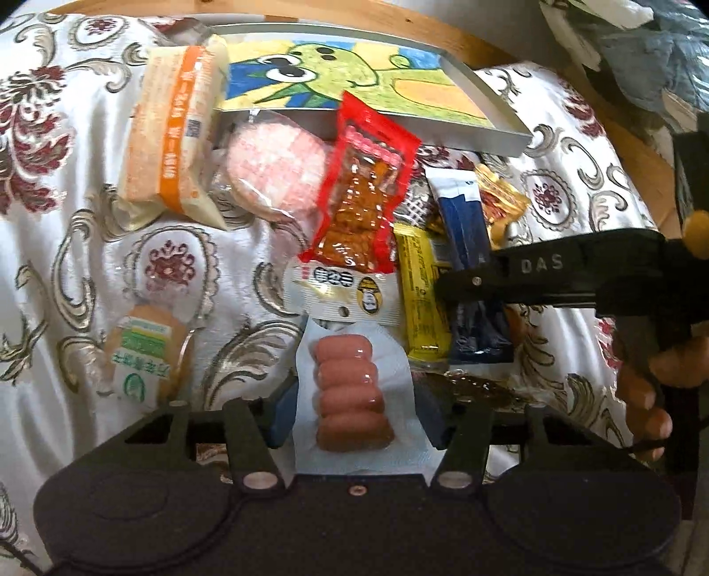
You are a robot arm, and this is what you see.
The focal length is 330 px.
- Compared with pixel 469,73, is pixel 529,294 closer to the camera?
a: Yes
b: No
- a
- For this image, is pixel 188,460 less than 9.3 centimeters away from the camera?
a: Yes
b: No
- a
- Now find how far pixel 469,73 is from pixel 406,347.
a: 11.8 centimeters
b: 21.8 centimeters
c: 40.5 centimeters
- c
